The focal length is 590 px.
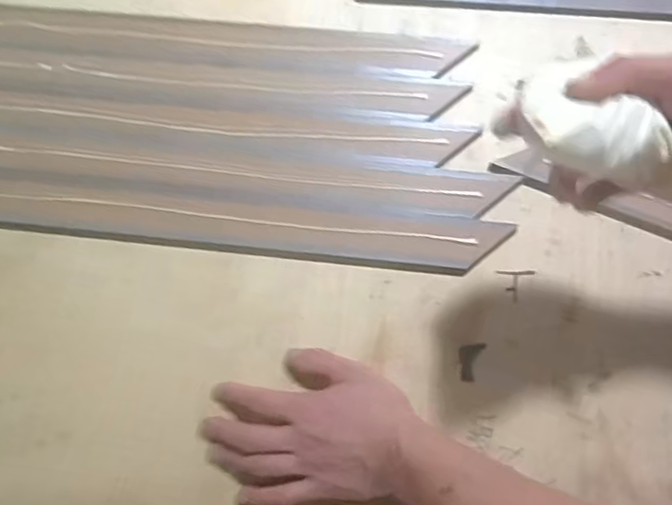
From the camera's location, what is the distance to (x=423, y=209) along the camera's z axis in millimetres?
518

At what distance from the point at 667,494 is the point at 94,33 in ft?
2.123

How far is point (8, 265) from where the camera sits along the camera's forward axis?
0.526 meters

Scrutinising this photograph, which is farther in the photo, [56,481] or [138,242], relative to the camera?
[138,242]

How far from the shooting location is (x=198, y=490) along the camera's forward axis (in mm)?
479

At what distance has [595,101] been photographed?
0.326 m

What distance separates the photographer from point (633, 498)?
460 mm

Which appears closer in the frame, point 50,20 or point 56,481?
point 56,481

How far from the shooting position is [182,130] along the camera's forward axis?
54.8 centimetres

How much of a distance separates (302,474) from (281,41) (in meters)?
0.390

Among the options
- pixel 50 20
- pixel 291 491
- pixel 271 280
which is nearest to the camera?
pixel 291 491

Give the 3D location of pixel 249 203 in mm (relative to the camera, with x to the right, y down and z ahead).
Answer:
(-78, -45, 527)

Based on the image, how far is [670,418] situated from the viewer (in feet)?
1.576

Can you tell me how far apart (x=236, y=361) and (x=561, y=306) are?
281 millimetres

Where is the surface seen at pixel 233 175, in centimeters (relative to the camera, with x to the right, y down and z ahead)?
(-9.4, -7.1, 53.5)

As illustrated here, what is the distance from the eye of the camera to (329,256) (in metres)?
0.516

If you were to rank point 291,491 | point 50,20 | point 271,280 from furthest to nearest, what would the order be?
point 50,20, point 271,280, point 291,491

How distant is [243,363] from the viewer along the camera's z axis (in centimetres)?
50.0

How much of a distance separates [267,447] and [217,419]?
0.168ft

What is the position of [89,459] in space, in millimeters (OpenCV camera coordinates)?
(-199, 165, 482)

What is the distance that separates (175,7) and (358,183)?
26.6 centimetres

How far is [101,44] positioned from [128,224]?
7.30 inches

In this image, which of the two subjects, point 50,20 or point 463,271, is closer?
point 463,271
